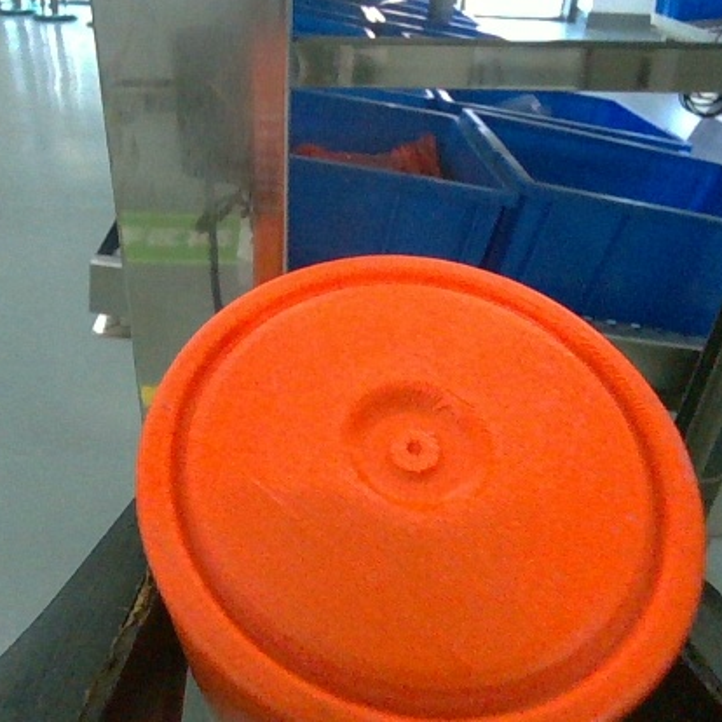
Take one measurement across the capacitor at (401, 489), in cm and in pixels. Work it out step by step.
Physical size ≈ 5.2 cm
Edges: (136, 489), (698, 489)
Size in the image = 698 − 136 = 562 px
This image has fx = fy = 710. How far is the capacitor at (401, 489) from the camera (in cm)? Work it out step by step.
Depth = focal length × physical size / size in the image = 710 × 5.2 / 562 = 6.6 cm
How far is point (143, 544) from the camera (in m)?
0.064
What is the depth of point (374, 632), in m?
0.060
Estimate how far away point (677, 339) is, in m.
0.918
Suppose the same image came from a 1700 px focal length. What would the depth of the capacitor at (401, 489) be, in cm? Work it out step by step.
Depth = focal length × physical size / size in the image = 1700 × 5.2 / 562 = 15.7 cm
